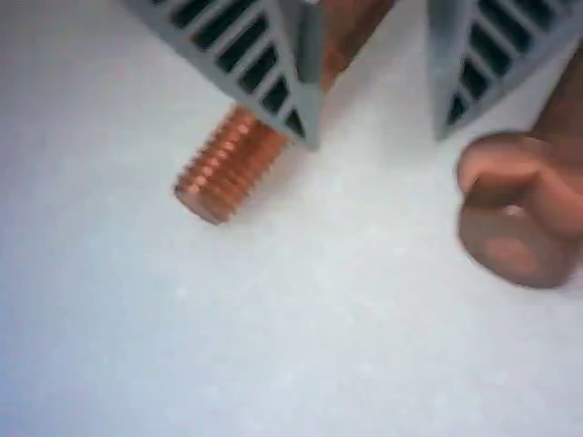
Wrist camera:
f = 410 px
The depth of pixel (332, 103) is 5.4 inches.
